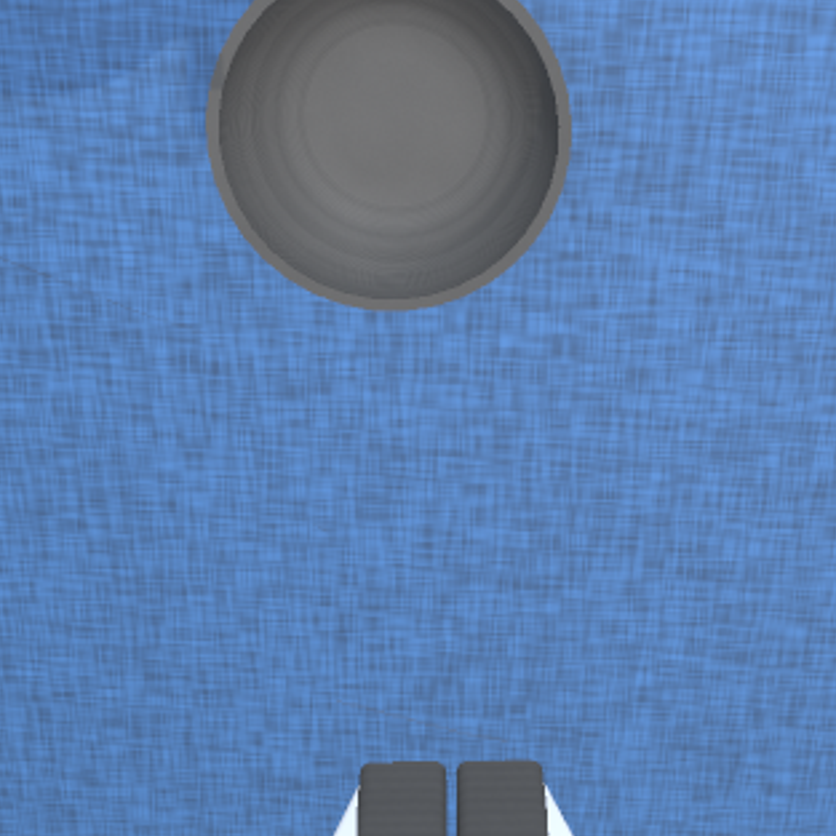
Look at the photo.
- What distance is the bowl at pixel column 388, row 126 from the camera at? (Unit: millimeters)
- Around 322mm
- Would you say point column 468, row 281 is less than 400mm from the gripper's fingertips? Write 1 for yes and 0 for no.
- 1
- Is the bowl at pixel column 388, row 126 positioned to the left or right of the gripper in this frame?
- Left
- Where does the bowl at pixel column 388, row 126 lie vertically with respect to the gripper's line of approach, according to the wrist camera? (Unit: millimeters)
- 32mm up
